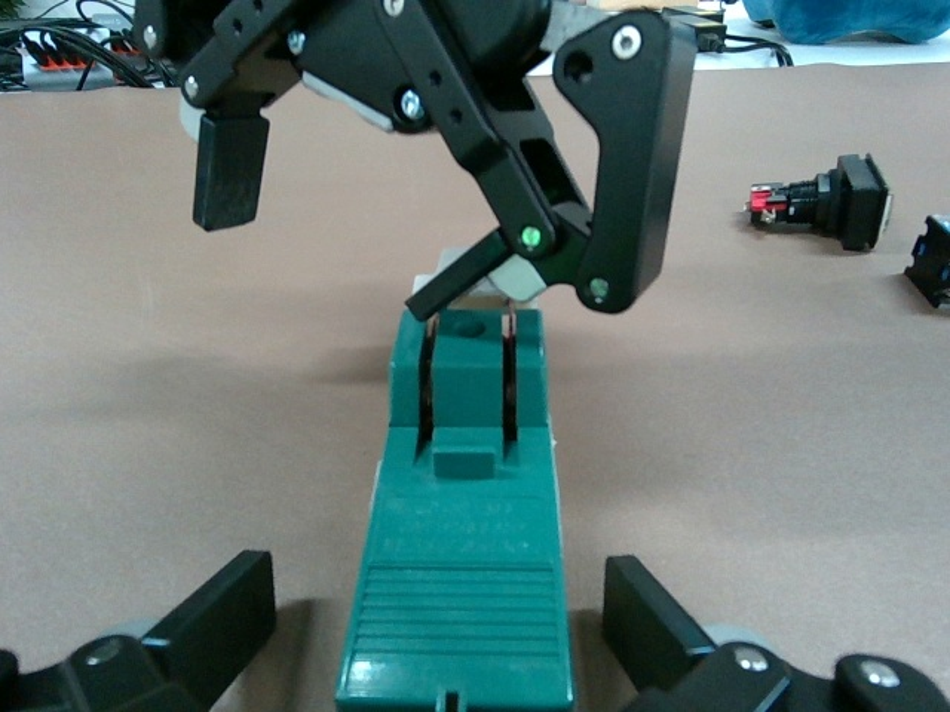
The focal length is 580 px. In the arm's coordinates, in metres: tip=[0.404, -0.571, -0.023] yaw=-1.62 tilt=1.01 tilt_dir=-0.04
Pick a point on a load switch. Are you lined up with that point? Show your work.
Load switch: pixel (460, 564)
Going straight down, the gripper lands at: (443, 579)
Gap right in the image ≈ 0.007 m
Gap up in the image ≈ -0.024 m, ignoring height (the point only appears above the landing spot because of the viewpoint)
Image right, in the arm's axes = (cos(yaw), sin(yaw)) = (cos(-1.62), sin(-1.62)) = (-0.049, -0.999)
Image up, in the arm's axes = (-sin(yaw), cos(yaw)) = (0.999, -0.049)
Move = gap right × image right + gap up × image up = 0.007 × (-0.049, -0.999) + (-0.024) × (0.999, -0.049) = (-0.024, -0.006) m
Goal = tip + move = (0.404, -0.571) + (-0.024, -0.006) = (0.380, -0.577) m
Distance to move = √((-0.024)² + (-0.006)²) = 0.025 m
Lined up (within 0.02 m)? 0.025 ≥ 0.02, so no
